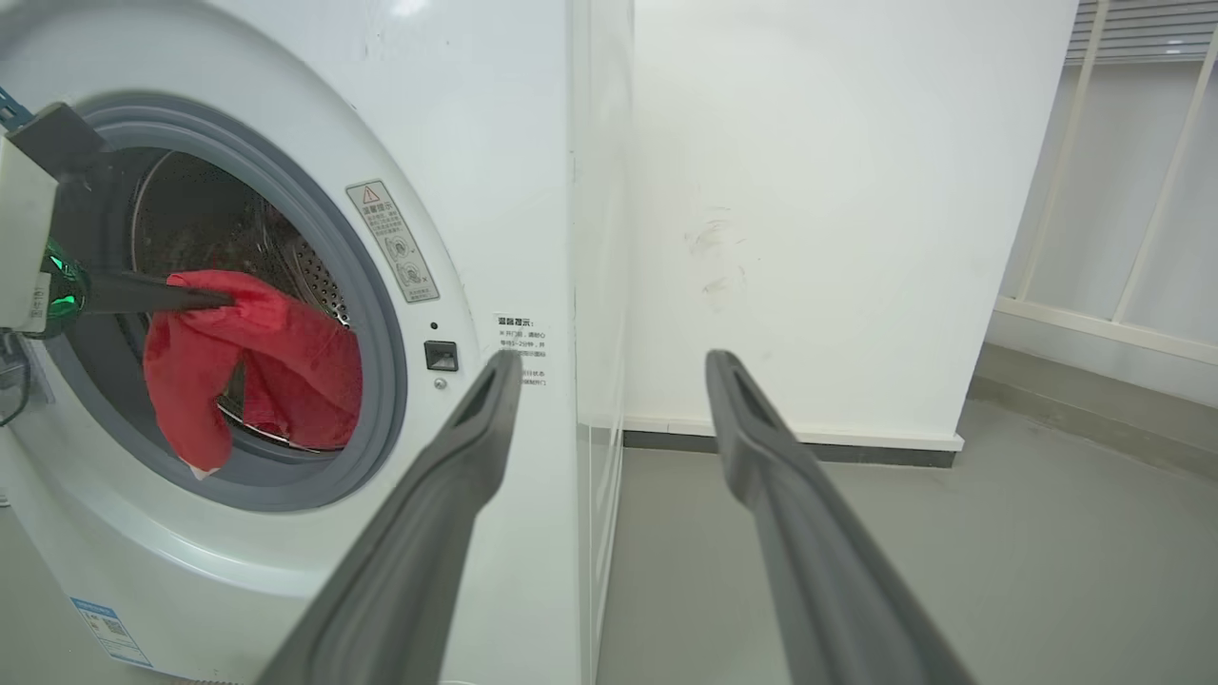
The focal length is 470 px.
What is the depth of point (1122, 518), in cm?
81.5
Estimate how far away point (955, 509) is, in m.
0.854
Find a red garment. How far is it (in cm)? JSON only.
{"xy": [293, 345], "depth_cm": 34.8}
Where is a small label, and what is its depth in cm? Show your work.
Location: (369, 196)
Opposite edges: (363, 184), (427, 299)
Apparent size = √((427 - 363)² + (299 - 184)²) = 132 px
True size ≈ 8.2 cm
Depth = focal length · true size / apparent size = 470 · 8.2 / 132 = 29.2 cm
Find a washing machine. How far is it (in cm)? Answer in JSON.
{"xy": [391, 131], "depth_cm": 26.2}
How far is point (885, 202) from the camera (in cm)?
81.9
